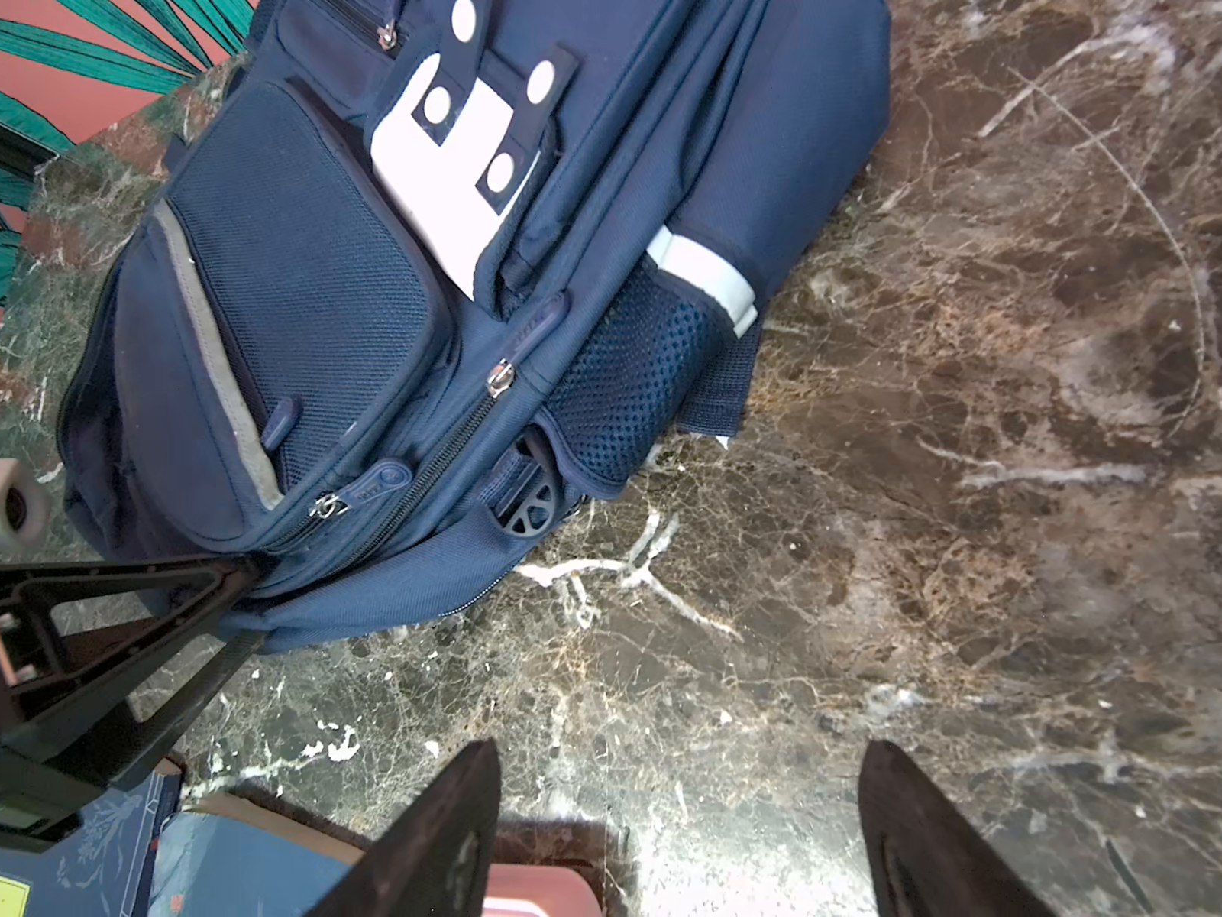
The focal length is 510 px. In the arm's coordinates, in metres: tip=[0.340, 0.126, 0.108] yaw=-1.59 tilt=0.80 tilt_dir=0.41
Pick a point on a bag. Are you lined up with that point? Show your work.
Bag: at (489, 212)
Where the gripper would land, going straight down: (776, 691)
Error right in the image ≈ -0.091 m
Error up in the image ≈ 0.168 m
Image right, in the arm's axes = (cos(yaw), sin(yaw)) = (cos(-1.59), sin(-1.59)) = (-0.019, -1.000)
Image up, in the arm's axes = (-sin(yaw), cos(yaw)) = (1.000, -0.019)
Move = error right × image right + error up × image up = -0.091 × (-0.019, -1.000) + 0.168 × (1.000, -0.019) = (0.170, 0.088) m
New position = tip + move = (0.340, 0.126) + (0.170, 0.088) = (0.510, 0.214) m
Length of the move = √(0.170² + 0.088²) = 0.191 m
Lined up (within 0.02 m)? 0.191 ≥ 0.02, so no
